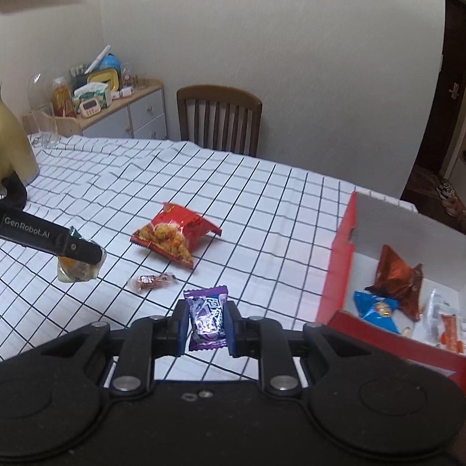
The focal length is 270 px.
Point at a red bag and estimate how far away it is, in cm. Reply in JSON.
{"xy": [173, 233], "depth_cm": 35.5}
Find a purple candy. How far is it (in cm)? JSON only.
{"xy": [205, 303], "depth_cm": 13.1}
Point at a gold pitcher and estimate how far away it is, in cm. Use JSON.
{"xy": [8, 151], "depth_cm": 50.0}
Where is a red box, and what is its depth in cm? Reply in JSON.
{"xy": [384, 224], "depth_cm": 33.2}
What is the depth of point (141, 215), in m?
0.467
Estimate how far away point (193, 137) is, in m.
1.307
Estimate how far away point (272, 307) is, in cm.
33.1
